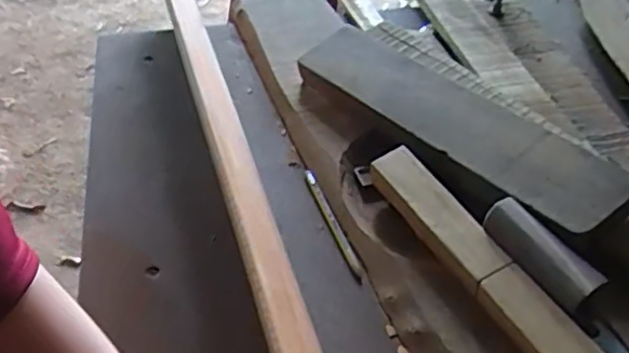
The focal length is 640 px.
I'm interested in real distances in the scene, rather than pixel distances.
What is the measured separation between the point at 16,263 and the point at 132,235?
12.00 inches

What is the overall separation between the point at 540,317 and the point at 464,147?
0.598ft

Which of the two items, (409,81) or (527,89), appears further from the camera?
(527,89)

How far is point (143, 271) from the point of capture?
1.925ft

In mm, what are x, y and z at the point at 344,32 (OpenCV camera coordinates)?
(34, -172, 782)

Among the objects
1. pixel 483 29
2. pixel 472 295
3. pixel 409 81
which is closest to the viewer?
pixel 472 295

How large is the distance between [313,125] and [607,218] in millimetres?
307

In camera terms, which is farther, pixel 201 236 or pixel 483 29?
pixel 483 29

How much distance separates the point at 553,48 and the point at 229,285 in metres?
0.558

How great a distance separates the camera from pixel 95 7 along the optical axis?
2325 mm

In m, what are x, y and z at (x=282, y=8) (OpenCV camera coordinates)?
(-0.046, -0.235, 0.898)

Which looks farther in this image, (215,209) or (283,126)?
(283,126)

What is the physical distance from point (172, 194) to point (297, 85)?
0.202 meters

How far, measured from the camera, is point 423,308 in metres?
0.553

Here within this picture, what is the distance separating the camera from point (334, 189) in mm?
660

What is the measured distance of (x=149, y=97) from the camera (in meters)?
0.785

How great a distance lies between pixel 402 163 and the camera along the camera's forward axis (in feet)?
2.027

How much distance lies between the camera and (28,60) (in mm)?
2102

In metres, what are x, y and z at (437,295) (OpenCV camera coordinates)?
(0.103, 0.101, 0.555)

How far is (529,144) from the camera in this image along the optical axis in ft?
2.030

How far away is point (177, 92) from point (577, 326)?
1.673 ft

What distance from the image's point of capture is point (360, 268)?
0.598 meters

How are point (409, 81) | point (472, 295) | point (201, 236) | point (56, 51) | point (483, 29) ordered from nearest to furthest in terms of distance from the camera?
point (472, 295), point (201, 236), point (409, 81), point (483, 29), point (56, 51)
